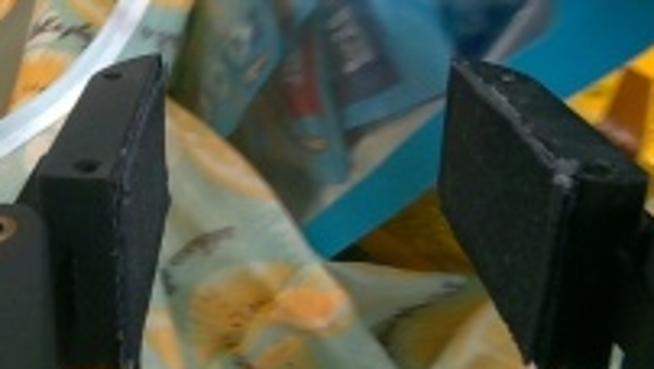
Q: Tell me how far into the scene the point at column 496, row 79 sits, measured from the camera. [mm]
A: 99 mm
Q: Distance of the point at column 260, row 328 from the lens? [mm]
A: 175 mm
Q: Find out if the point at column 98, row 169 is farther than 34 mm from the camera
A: Yep
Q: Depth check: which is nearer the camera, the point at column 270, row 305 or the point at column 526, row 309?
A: The point at column 526, row 309
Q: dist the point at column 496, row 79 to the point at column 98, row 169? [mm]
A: 55 mm
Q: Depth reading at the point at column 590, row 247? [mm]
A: 80 mm
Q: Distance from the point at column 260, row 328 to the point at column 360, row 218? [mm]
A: 37 mm
